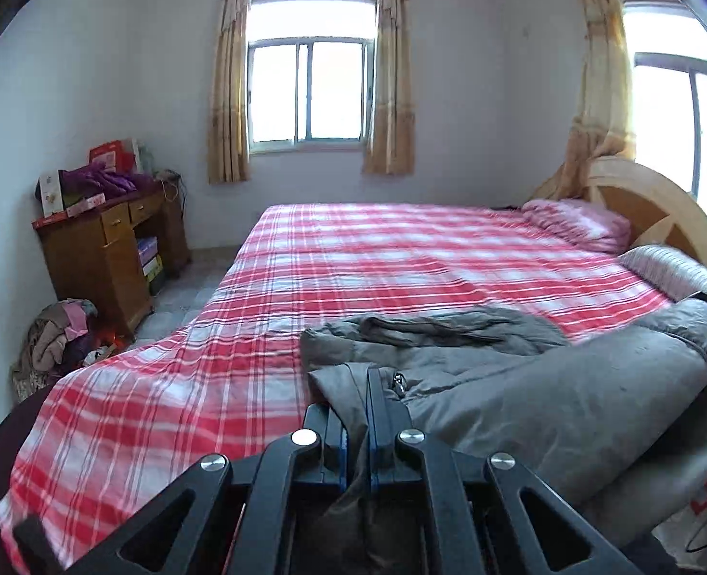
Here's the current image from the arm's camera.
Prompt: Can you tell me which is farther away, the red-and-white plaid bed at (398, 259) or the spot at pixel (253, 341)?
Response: The red-and-white plaid bed at (398, 259)

